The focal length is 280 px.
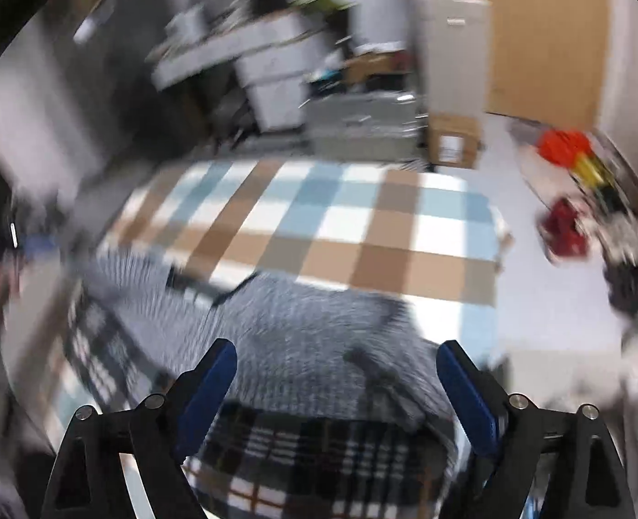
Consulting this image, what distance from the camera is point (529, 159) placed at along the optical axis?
38.24 inches

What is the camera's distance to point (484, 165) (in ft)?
3.278

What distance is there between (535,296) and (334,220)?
2.194ft

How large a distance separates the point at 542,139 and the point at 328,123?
1062 millimetres

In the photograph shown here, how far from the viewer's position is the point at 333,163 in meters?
0.463

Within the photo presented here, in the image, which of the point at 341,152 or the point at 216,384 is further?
the point at 341,152

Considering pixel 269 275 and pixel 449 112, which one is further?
pixel 449 112

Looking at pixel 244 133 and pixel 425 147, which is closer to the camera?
pixel 425 147

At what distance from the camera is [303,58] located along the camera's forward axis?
3.372 feet

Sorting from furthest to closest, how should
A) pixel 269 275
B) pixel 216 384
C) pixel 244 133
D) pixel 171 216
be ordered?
pixel 244 133 > pixel 171 216 > pixel 269 275 > pixel 216 384

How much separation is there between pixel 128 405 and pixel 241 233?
284 millimetres

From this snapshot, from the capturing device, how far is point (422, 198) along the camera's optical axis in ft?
1.208

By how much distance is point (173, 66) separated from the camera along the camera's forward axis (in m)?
1.105

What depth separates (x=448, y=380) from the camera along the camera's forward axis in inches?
3.58

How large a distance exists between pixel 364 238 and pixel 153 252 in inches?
13.79

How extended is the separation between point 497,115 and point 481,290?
5.187ft

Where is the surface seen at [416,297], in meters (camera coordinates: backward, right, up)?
(-0.281, 0.102, -0.040)

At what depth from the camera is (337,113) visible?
978mm

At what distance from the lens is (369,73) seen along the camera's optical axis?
0.922 meters

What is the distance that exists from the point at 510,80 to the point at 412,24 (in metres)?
0.621

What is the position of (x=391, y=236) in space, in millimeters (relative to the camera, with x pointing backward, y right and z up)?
(-339, 90, 29)

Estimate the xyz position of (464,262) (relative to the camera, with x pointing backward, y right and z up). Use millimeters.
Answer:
(-292, 167, -3)

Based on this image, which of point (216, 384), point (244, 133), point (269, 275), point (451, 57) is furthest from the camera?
point (244, 133)
